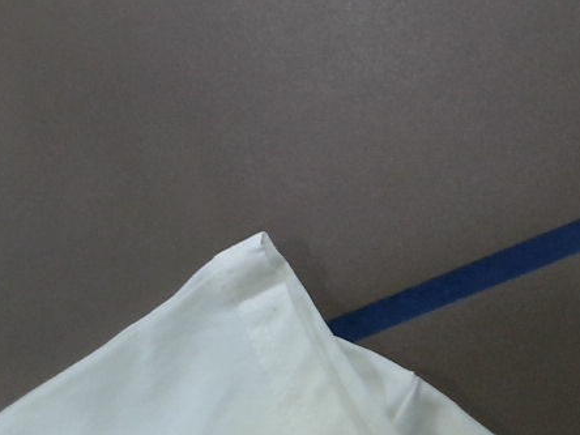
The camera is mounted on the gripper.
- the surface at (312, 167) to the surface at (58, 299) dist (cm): 10.9
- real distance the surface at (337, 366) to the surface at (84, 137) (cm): 13.3
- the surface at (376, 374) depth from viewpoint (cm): 20.1
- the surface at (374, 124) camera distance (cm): 22.2
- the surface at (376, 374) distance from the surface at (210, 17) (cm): 15.1
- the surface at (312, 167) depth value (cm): 22.3
